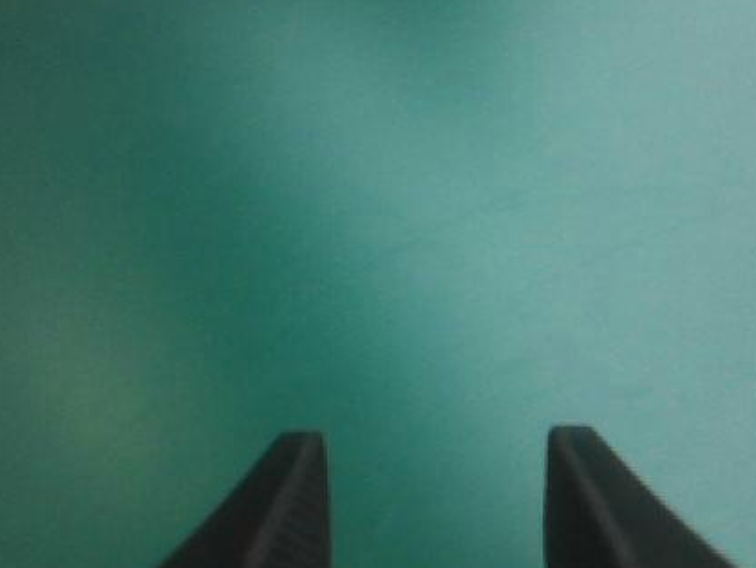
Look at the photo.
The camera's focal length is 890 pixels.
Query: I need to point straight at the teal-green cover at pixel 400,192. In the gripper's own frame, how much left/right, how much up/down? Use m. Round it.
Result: left by 0.01 metres, down by 0.04 metres
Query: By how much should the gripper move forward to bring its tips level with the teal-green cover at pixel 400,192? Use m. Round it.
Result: about 0.29 metres
